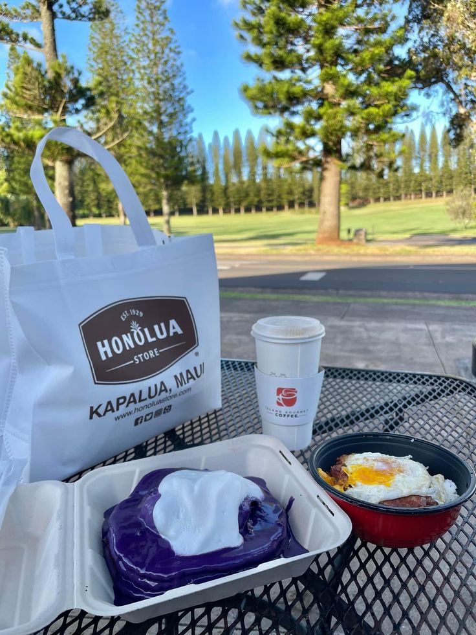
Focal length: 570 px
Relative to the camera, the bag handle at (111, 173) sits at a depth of 71 centimetres.
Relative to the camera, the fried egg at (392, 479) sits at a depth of 55 centimetres.
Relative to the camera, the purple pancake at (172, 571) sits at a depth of 45 centimetres.
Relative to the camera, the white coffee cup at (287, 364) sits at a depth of 68 centimetres.
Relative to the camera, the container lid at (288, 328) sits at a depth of 69 centimetres.
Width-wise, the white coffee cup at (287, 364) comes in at 8 centimetres.
